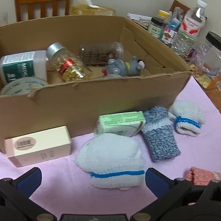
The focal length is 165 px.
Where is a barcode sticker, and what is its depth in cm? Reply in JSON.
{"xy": [25, 143], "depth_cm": 17.6}
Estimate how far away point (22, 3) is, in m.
0.733
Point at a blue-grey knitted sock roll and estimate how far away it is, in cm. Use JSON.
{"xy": [161, 136], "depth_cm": 20.6}
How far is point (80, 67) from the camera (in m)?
0.258
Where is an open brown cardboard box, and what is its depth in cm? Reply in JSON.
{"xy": [73, 101], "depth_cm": 16.4}
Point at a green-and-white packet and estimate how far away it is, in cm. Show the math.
Position in the image: (121, 121)
Edge pixels: (95, 127), (144, 122)
Size in the image = sqrt((144 - 95)^2 + (127 - 122)^2) = 49 px
True size: about 6.6 cm
Distance = focal length * true size / size in the image = 165 * 6.6 / 49 = 22.2 cm
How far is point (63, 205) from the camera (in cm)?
17.9
